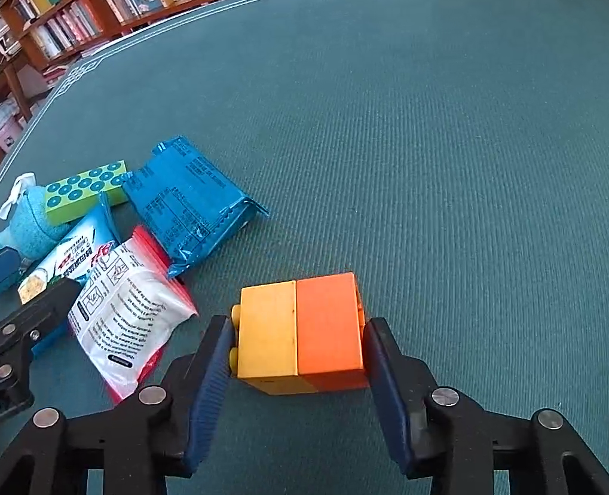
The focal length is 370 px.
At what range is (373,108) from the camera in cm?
19.5

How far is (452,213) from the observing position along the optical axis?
149 millimetres

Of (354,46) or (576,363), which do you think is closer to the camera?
(576,363)

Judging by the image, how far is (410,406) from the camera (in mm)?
74

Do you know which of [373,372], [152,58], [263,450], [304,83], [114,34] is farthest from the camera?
[114,34]

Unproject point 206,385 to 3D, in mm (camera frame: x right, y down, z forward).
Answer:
(-24, 35, 86)

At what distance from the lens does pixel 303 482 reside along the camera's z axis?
4.41 inches

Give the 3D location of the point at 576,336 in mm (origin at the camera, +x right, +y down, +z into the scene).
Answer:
(101, 34, 107)

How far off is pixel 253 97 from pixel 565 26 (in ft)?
0.812

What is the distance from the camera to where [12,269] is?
0.189 m

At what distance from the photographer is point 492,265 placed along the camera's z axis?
0.132 m

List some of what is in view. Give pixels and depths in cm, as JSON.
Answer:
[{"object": "yellow-and-orange toy block", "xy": [302, 339], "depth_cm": 10.7}, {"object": "mat", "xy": [416, 76], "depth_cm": 20.0}]

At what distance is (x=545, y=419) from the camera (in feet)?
0.208

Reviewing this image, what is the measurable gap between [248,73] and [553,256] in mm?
236

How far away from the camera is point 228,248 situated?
0.175 meters

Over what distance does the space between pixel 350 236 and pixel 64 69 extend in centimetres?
210.8

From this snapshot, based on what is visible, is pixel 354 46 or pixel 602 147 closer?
pixel 602 147

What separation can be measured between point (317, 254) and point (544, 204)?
104 millimetres
